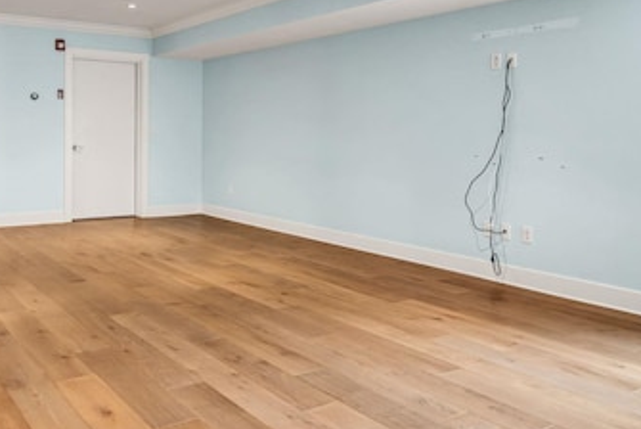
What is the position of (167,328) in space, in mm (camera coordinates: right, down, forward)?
(-907, 659, 3461)

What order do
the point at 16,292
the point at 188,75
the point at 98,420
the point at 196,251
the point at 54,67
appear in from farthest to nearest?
the point at 188,75 → the point at 54,67 → the point at 196,251 → the point at 16,292 → the point at 98,420

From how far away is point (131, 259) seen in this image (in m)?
5.23

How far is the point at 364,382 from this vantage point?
2912 millimetres

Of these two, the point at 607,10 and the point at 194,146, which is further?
the point at 194,146

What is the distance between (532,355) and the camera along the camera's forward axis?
3.43 metres

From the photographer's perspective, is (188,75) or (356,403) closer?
(356,403)

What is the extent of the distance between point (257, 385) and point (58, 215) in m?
5.27

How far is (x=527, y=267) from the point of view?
486 centimetres

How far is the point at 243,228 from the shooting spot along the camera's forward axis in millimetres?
7208

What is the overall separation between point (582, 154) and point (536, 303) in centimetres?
109

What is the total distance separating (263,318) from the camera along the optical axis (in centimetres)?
376

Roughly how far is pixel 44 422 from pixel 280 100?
5105mm

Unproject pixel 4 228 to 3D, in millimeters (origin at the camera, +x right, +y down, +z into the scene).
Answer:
(-3693, 185, 6479)

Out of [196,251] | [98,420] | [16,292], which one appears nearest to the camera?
[98,420]

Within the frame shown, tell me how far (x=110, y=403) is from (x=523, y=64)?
3.79 meters

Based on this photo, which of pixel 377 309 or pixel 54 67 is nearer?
pixel 377 309

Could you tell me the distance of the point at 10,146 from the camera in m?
6.57

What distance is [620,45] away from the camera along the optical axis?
13.8ft

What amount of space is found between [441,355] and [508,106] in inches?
91.2

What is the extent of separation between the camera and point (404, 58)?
5.48 metres

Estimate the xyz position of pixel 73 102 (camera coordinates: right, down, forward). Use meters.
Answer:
(-3.19, -1.44, 7.13)

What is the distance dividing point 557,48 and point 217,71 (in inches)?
182
